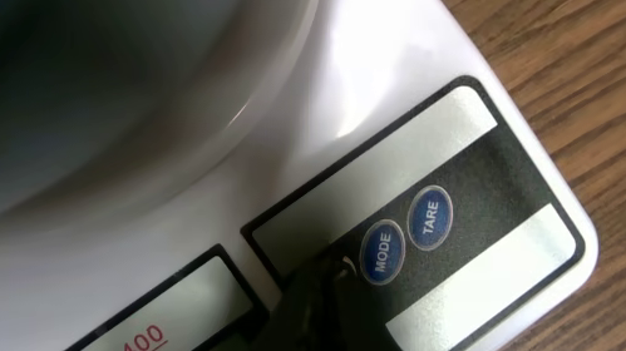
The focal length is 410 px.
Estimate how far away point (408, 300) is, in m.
0.099
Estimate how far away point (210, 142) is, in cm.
9.6
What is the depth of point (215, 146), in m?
0.096
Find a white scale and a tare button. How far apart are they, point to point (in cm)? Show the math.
White scale: pixel (389, 156), depth ≈ 9.8 cm
Tare button: pixel (432, 206), depth ≈ 9.9 cm
Offset across the image ≈ 1.6 cm
Depth offset = 9.9 - 9.8 = 0.1 cm
Straight-line distance = √(offset across the image² + depth offset²) = √(1.6² + 0.1²) = 1.6 cm
